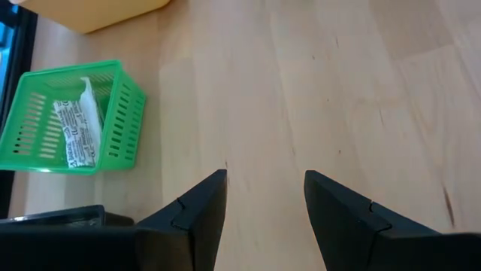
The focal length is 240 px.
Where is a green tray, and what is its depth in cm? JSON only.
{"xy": [32, 141], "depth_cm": 28.6}
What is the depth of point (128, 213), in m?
0.258
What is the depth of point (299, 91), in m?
0.229
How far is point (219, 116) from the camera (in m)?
0.250
